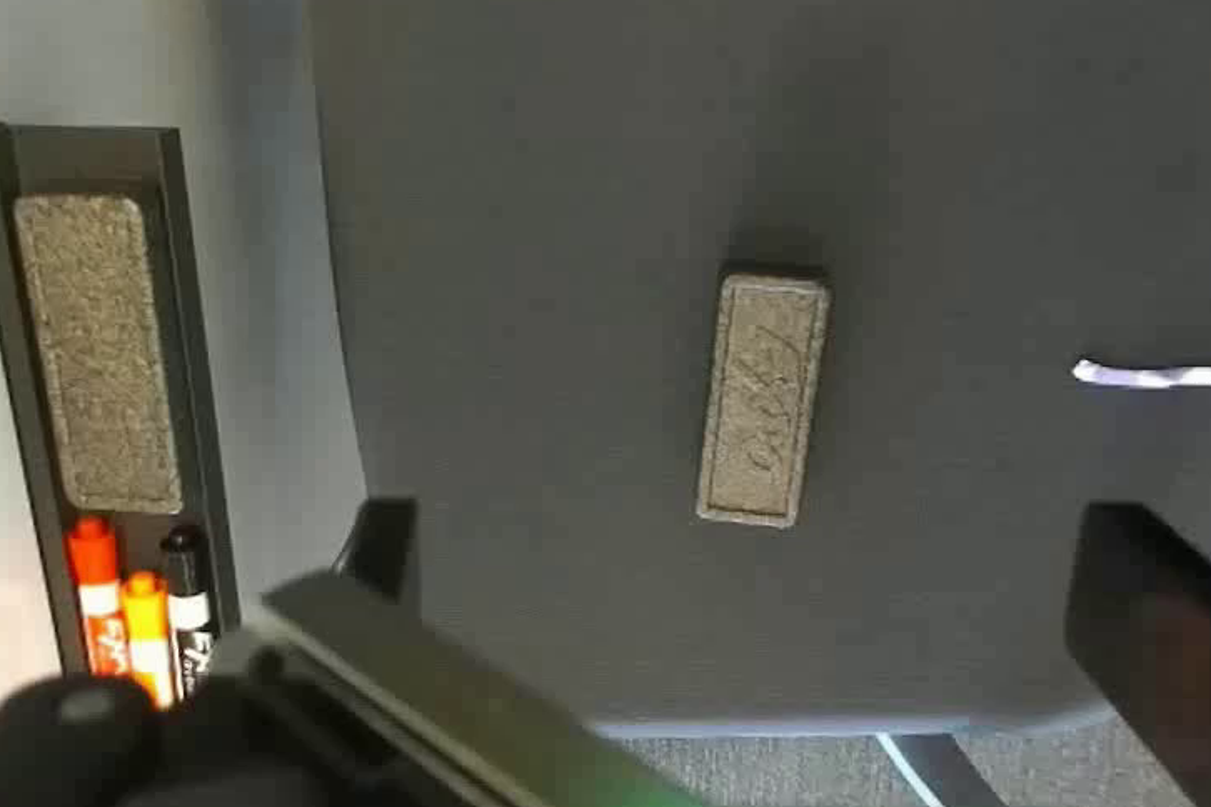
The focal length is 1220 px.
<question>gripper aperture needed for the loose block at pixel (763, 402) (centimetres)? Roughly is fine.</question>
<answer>5</answer>
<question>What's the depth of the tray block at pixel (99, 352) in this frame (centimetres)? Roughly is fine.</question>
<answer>47</answer>
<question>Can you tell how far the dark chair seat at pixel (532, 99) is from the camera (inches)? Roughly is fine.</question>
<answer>23</answer>
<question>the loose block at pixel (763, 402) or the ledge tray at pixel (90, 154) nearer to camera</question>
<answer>ledge tray</answer>
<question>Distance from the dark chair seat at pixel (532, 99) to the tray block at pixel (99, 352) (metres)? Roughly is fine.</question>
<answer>0.23</answer>
